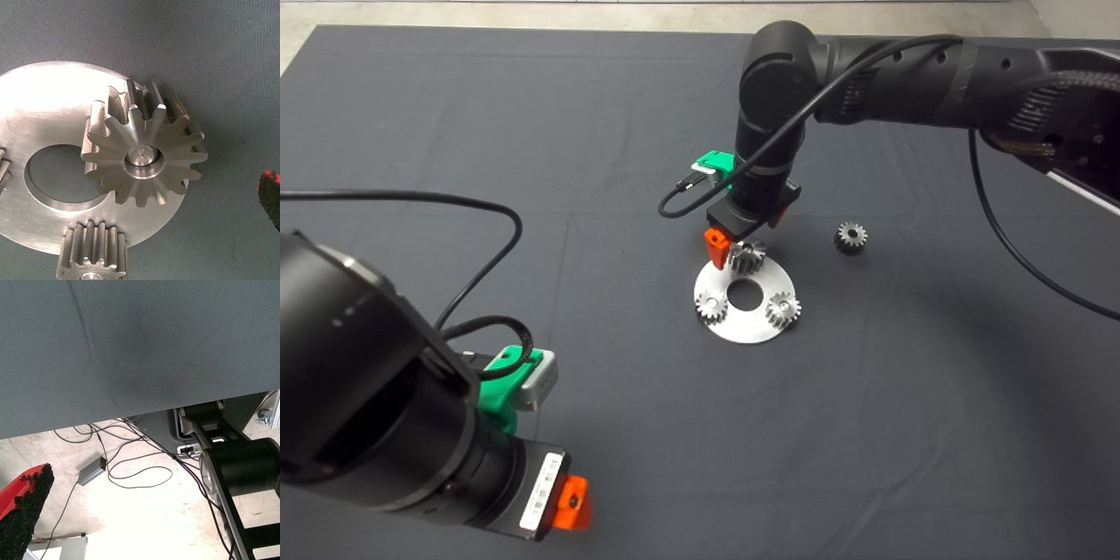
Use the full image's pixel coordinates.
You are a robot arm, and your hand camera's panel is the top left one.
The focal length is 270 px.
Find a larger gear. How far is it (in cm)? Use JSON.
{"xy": [144, 152], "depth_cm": 11.3}
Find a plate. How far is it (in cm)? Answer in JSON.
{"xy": [33, 99], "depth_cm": 13.2}
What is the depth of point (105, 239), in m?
0.164
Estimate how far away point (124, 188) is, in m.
0.114
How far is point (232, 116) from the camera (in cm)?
14.2
